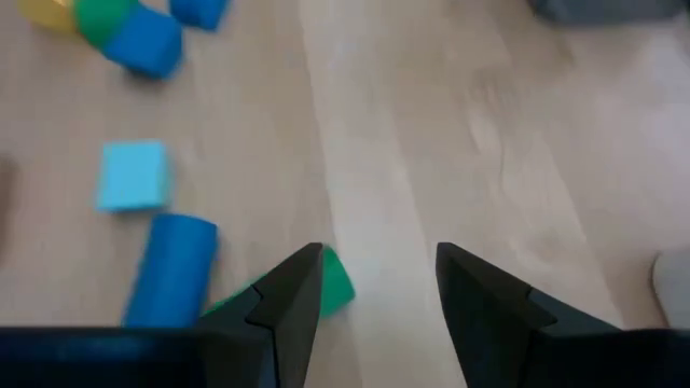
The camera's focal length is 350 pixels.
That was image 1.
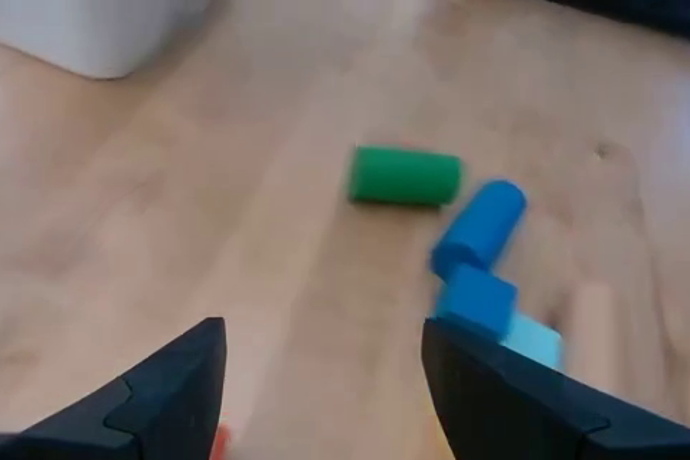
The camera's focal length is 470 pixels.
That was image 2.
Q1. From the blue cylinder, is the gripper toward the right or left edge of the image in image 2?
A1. left

